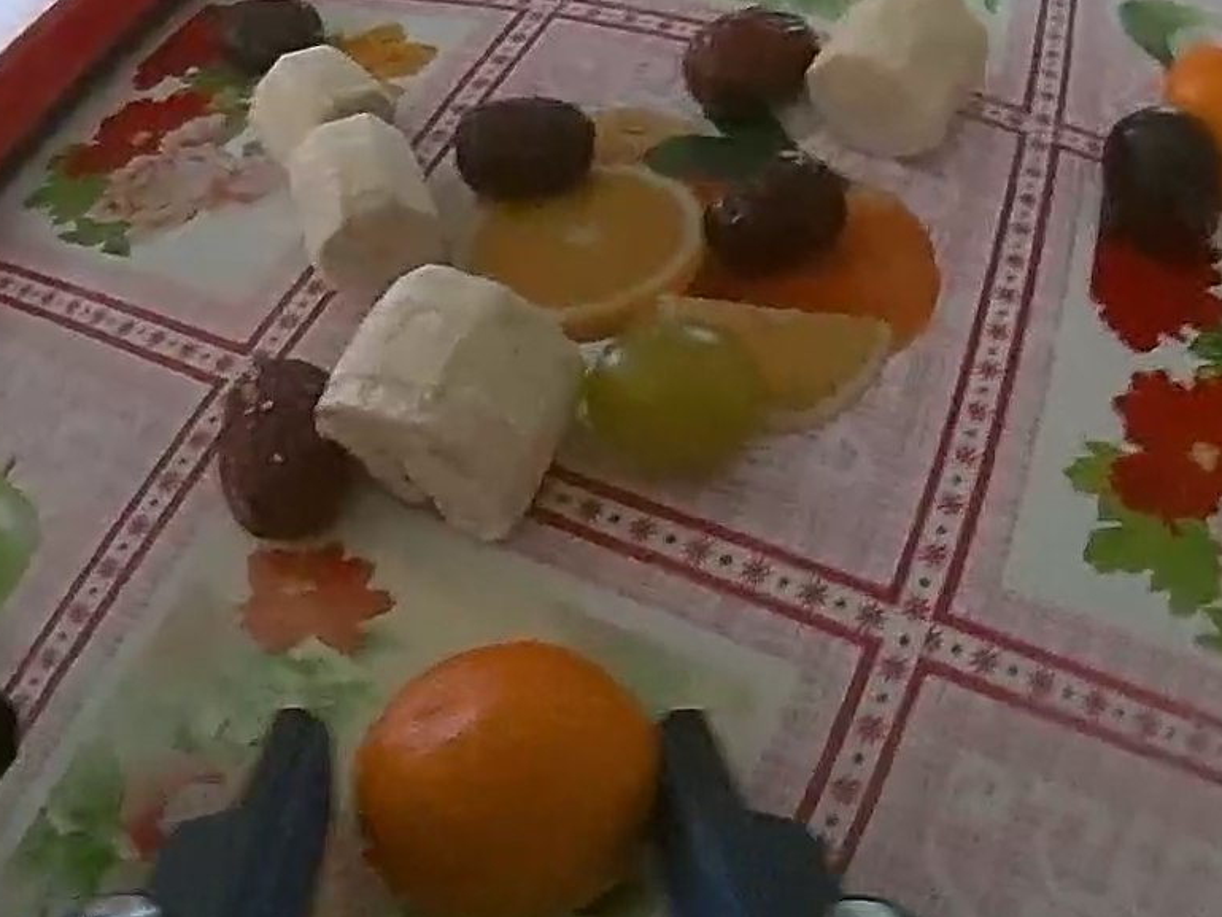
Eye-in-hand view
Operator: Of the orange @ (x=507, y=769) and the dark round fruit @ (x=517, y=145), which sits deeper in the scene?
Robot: The dark round fruit.
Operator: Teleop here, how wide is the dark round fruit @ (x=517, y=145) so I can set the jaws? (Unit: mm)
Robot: 27 millimetres.
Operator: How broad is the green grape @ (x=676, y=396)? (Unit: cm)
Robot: 2.4 centimetres.
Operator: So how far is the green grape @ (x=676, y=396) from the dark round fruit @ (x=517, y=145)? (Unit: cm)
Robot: 6.8 centimetres.
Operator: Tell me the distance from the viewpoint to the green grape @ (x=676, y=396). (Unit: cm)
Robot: 13.6 centimetres.
